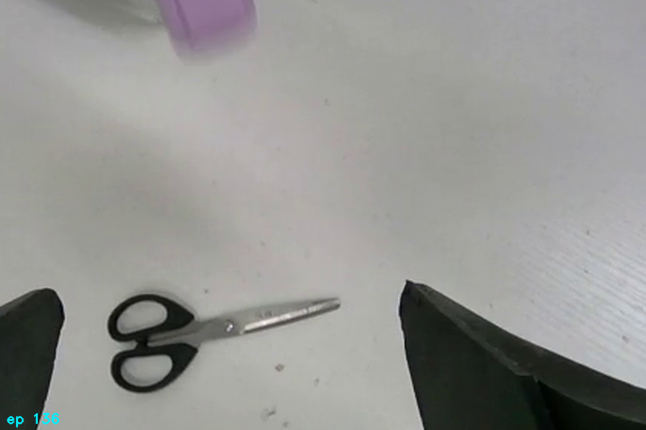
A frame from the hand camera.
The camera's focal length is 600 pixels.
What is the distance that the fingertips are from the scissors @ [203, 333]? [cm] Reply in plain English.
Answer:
Approximately 23.9 cm.
